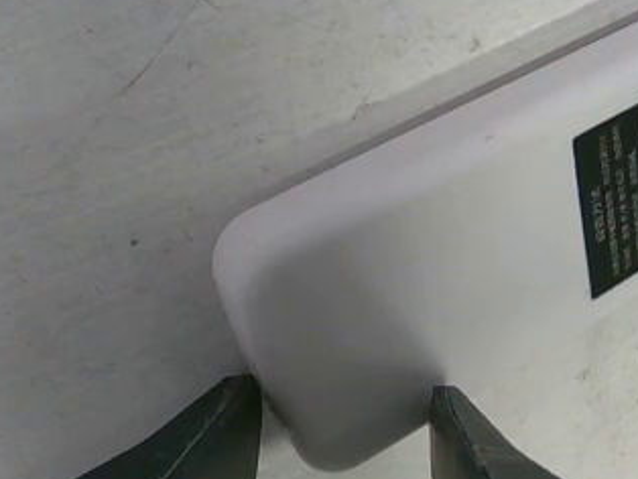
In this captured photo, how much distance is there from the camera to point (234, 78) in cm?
13.0

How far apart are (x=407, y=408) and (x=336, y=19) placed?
2.72 inches

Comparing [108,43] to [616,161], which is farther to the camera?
[616,161]

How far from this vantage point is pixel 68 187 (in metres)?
0.125

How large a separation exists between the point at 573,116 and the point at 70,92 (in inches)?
3.24

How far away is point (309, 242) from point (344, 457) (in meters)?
0.043

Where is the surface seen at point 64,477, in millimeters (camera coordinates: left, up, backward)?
(45, -42, -141)

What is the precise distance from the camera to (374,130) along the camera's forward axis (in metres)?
0.144

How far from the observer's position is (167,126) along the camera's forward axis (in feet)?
0.422

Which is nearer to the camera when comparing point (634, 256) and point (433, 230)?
point (433, 230)

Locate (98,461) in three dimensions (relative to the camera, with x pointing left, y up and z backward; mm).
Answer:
(39, -40, -143)

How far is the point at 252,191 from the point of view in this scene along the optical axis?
0.138m

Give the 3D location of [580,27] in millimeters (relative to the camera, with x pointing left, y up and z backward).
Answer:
(-51, 41, -155)

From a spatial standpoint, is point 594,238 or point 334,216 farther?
point 594,238

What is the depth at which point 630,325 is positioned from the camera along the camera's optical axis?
192mm

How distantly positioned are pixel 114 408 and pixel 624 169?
0.103 metres

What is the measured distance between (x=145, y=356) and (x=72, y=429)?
0.70 inches

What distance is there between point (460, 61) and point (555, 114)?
0.068ft

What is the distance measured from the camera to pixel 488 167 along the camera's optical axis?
0.134m

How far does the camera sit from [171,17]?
0.123m

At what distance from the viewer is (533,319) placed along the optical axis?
15.1 cm
